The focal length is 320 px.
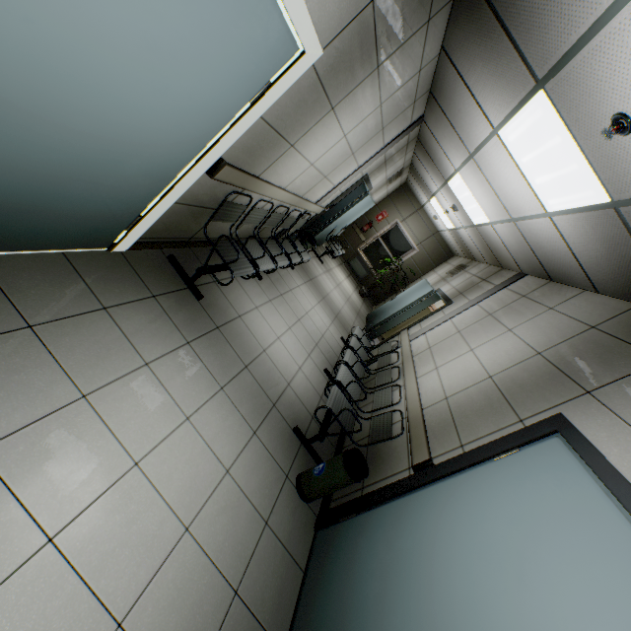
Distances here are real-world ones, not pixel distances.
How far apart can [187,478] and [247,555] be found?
671 millimetres

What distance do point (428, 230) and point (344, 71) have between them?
30.2 ft

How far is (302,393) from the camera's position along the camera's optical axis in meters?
3.93

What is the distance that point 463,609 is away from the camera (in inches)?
61.6

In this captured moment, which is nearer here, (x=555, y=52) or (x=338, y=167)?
(x=555, y=52)

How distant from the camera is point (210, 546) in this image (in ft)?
6.44

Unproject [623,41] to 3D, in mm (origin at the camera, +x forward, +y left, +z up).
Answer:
(1531, -1495, 1328)

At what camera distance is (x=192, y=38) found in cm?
144

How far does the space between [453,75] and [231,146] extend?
8.27 ft

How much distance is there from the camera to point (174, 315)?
2828 millimetres

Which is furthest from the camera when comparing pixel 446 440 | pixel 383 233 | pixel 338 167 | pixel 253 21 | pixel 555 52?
pixel 383 233

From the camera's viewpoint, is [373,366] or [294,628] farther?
[373,366]

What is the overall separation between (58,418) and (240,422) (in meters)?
1.36

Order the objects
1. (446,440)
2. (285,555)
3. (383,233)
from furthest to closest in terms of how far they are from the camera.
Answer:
1. (383,233)
2. (446,440)
3. (285,555)

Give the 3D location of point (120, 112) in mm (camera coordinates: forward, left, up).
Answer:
(1545, 954, 992)

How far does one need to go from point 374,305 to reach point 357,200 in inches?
194

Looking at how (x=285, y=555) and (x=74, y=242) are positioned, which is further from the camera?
(x=285, y=555)

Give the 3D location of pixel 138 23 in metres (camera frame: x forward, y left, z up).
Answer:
(1.24, 0.70, 1.15)

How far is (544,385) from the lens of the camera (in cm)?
262

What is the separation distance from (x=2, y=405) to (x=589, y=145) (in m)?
3.77

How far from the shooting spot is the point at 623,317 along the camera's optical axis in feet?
9.00

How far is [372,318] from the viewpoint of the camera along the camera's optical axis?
29.6 ft

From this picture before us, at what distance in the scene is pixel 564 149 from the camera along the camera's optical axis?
2.39 m
